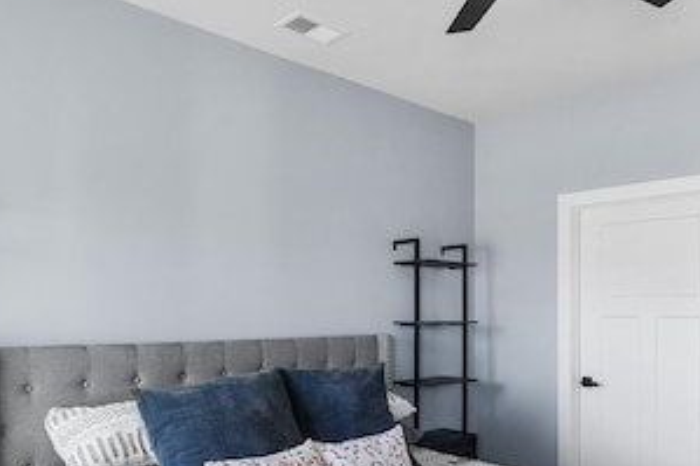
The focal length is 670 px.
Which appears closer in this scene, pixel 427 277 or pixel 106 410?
pixel 106 410

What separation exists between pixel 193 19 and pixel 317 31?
56 cm

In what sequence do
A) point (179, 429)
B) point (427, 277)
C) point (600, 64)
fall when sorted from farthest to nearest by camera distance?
point (427, 277)
point (600, 64)
point (179, 429)

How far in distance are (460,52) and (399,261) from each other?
126cm

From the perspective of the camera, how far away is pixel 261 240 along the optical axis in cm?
345

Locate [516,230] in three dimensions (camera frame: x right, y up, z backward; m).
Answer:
(1.11, 0.00, -4.35)

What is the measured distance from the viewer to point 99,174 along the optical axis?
297cm

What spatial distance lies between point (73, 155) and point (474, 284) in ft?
8.64

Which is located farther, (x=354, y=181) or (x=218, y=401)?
(x=354, y=181)

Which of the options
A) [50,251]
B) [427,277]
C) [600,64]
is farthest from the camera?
[427,277]

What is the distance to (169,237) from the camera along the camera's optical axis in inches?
123

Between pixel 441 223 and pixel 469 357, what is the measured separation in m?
0.94

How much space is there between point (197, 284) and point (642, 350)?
2.49 metres

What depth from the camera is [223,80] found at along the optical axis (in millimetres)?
3387

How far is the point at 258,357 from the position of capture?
10.7 feet

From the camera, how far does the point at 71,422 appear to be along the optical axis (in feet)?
8.20

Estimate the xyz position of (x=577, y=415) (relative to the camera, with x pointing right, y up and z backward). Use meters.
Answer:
(1.42, -1.14, -3.92)

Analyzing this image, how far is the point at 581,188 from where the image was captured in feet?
13.1

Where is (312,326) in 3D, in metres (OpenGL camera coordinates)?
(-0.19, -0.52, -3.62)

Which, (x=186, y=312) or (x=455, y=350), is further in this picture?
(x=455, y=350)

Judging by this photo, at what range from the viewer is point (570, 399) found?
394 cm

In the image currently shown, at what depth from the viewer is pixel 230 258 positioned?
332 cm

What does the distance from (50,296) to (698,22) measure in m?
3.05
